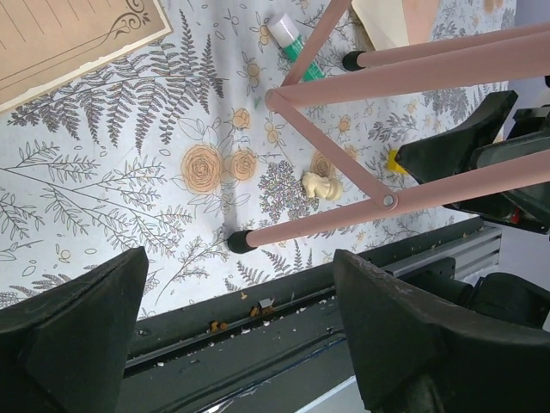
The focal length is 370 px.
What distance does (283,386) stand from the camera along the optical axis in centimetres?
39.2

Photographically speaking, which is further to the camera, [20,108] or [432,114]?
[432,114]

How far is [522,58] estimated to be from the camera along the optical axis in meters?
0.176

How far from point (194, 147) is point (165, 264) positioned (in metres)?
0.096

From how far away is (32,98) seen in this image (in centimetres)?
21.3

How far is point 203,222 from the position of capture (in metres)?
0.306

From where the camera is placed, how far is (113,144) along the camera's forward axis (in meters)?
0.250

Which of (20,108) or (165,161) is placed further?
(165,161)

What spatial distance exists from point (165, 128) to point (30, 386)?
233 millimetres

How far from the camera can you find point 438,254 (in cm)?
59.8

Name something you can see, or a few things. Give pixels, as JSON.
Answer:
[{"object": "green-capped tube", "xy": [297, 43]}]

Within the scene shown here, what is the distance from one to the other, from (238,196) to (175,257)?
7.7 centimetres

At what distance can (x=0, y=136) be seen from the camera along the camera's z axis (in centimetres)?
20.5

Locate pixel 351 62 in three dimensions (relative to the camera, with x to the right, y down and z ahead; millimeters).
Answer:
(78, -149, 391)

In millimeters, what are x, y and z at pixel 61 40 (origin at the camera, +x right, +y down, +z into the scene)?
(-134, -104, 220)

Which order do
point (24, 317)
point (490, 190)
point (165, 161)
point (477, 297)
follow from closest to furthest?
point (24, 317) < point (490, 190) < point (165, 161) < point (477, 297)

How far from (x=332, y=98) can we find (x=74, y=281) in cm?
20.1

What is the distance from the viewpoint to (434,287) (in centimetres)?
52.7
